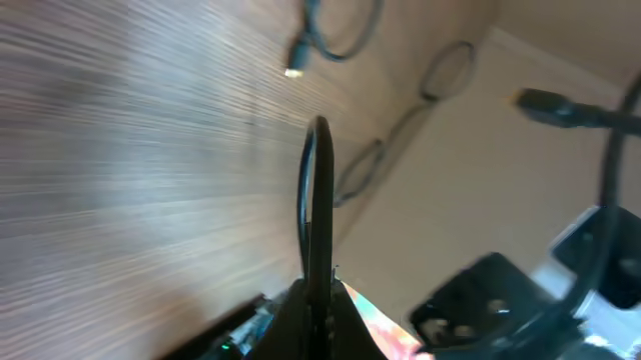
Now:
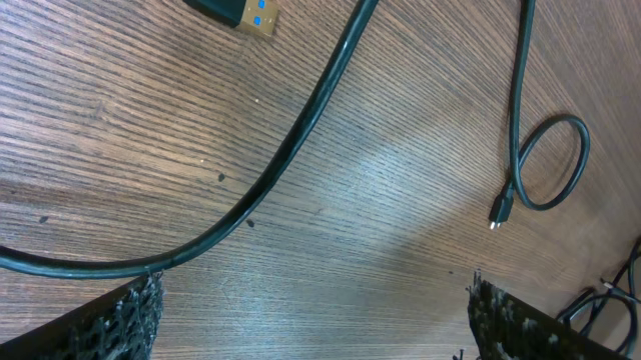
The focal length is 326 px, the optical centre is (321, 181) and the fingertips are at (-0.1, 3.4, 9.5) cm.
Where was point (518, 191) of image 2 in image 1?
[317, 39]
